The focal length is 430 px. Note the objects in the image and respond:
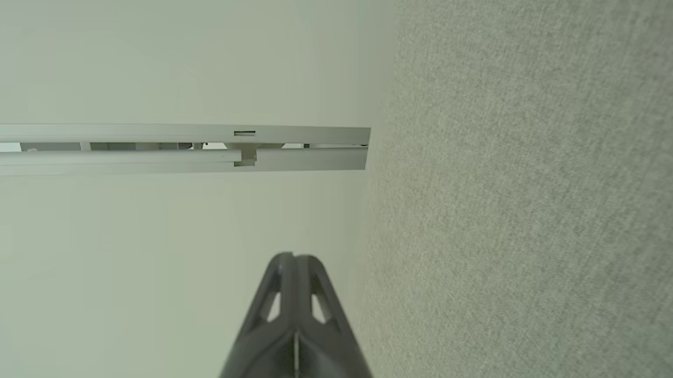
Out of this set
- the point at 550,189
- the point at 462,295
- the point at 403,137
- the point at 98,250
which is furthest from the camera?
the point at 98,250

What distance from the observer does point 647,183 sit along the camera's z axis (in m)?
0.142

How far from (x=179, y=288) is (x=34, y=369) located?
331 millimetres

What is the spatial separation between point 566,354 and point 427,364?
12.2cm

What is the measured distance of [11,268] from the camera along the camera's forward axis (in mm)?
640

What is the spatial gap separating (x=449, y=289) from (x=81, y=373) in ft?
2.617

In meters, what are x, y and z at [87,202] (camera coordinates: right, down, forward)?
(-0.383, 0.020, 0.632)

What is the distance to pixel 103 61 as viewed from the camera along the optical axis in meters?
0.569

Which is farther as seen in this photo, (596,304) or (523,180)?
(523,180)

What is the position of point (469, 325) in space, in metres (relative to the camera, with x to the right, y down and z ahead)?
(0.069, 0.071, 0.230)

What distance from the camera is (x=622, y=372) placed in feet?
0.482

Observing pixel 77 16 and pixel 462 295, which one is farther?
pixel 77 16

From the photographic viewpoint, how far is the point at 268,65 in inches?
24.85

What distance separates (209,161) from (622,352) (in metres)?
0.599

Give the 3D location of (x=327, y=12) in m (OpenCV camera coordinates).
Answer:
(-0.013, -0.242, 0.626)

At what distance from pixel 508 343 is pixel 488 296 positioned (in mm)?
24

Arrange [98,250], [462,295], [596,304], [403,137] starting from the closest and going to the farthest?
[596,304], [462,295], [403,137], [98,250]

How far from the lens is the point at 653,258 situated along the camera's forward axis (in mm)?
139

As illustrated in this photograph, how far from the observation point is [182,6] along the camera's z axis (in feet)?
1.877

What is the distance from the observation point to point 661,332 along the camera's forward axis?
136 millimetres

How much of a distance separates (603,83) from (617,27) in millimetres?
17

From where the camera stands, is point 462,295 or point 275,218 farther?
point 275,218

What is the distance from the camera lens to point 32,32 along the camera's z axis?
0.534 m
